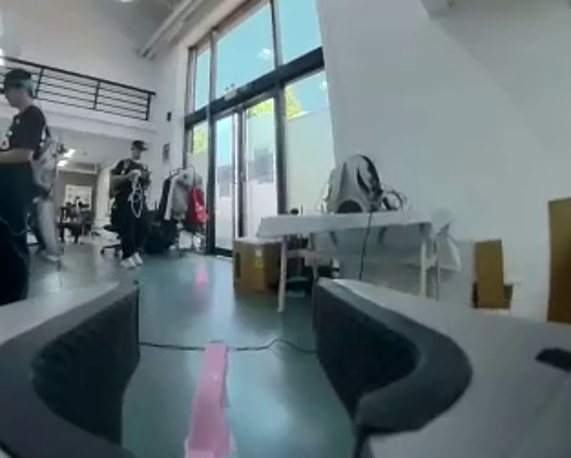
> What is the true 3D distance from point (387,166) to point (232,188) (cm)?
The distance is about 251.7 centimetres.
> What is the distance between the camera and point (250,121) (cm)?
It's 393.0 centimetres away.
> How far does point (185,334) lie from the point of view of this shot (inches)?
Point (185,334) sits about 64.6 inches away.
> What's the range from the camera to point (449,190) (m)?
2.102 metres or so.
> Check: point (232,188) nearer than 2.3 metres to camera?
No
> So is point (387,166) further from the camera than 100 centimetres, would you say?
Yes
